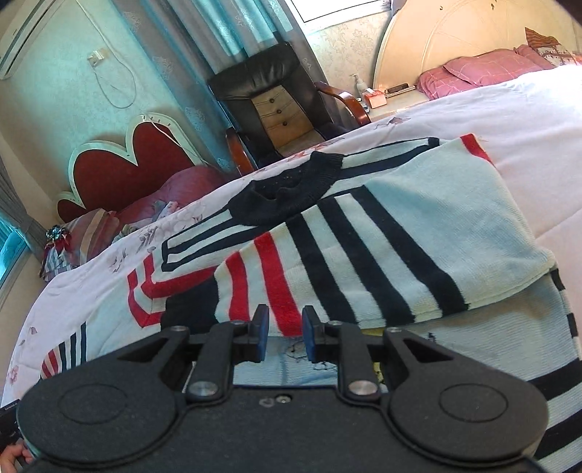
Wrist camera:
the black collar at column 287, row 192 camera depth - 326 mm
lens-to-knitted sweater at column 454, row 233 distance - 188 mm
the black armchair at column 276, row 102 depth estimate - 1158 mm
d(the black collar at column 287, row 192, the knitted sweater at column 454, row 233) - 201 mm
